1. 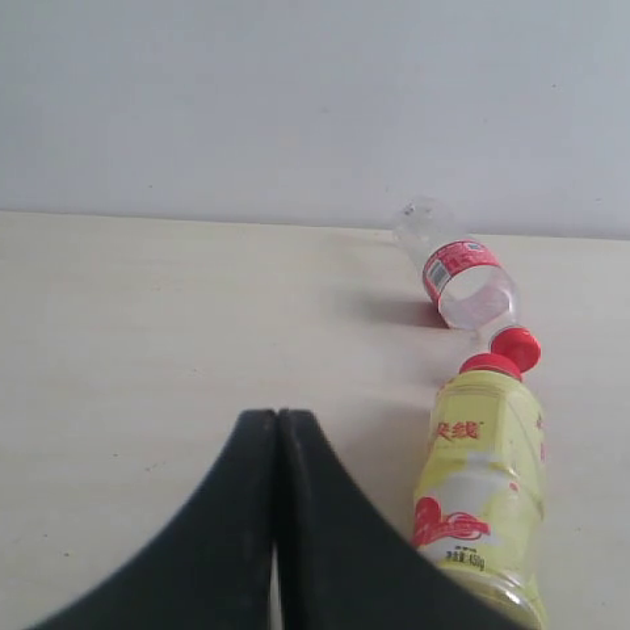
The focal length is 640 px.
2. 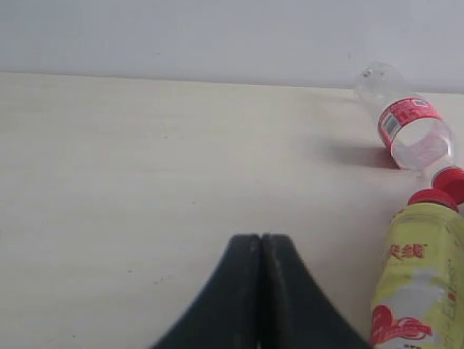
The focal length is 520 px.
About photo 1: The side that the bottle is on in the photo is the right.
